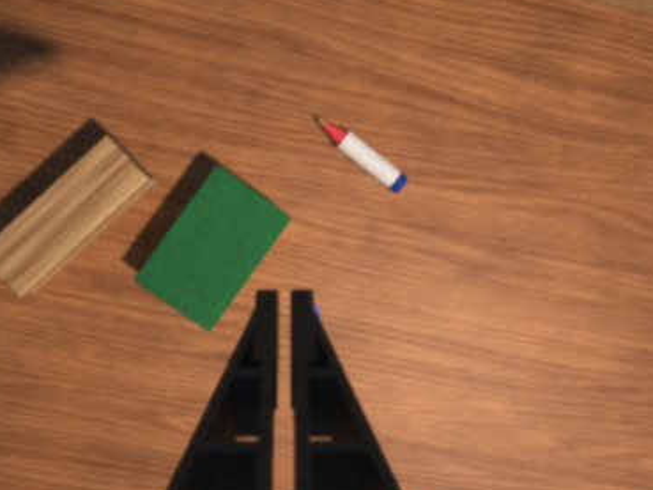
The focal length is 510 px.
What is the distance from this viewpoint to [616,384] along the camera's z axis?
46.6 cm

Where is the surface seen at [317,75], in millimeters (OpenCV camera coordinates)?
(-7, -137, 411)

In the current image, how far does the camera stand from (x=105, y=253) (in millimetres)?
395

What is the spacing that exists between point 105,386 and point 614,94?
1.593 ft

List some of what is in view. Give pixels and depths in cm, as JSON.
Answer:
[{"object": "marker", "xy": [367, 158], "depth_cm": 40.4}, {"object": "block", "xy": [68, 216], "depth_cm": 35.1}, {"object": "sponge", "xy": [213, 248], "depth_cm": 37.7}]

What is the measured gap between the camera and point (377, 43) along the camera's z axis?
416 millimetres

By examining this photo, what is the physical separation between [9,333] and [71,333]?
4.7 centimetres

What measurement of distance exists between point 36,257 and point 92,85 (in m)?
0.139

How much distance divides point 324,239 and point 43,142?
23.3 cm

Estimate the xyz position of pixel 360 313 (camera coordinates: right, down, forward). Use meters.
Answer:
(0.027, 0.057, 0.429)

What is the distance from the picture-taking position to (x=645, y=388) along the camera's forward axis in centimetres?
47.1

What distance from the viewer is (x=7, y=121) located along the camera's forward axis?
378 millimetres

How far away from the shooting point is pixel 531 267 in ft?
1.470

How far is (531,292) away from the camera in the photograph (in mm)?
449

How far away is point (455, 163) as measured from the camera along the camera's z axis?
432mm
